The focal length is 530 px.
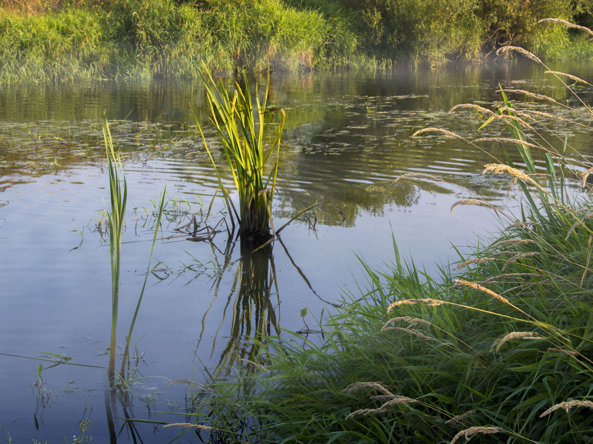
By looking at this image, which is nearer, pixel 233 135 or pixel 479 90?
pixel 233 135

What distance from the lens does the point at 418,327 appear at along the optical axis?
6.94 ft

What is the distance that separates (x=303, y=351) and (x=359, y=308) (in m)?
0.42

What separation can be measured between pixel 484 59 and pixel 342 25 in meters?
8.32

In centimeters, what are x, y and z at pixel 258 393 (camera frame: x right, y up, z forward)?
(-16, -72, 220)

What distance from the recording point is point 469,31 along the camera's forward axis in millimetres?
22650

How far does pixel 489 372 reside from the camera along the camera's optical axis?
1.74 metres

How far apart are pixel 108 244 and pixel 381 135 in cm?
522

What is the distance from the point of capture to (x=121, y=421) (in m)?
2.19

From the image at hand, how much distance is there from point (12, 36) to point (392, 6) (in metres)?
14.6

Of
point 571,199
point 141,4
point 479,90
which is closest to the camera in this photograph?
point 571,199

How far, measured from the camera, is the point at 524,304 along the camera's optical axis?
198 cm

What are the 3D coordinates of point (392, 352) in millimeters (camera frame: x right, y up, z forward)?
(366, -498, 2005)

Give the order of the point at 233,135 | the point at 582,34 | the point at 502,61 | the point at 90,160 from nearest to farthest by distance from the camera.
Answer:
the point at 233,135 → the point at 90,160 → the point at 502,61 → the point at 582,34

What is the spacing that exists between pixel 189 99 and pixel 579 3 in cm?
2580

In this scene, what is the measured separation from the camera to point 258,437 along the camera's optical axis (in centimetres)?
196

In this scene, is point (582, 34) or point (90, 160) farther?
point (582, 34)

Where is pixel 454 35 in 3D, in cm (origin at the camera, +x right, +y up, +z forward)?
(660, 779, 2188)

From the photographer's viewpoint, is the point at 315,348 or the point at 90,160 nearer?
the point at 315,348

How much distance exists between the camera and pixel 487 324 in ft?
6.58

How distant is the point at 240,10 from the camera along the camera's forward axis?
16.9 metres

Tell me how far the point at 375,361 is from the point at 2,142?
7.13 metres

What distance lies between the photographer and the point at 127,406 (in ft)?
7.47
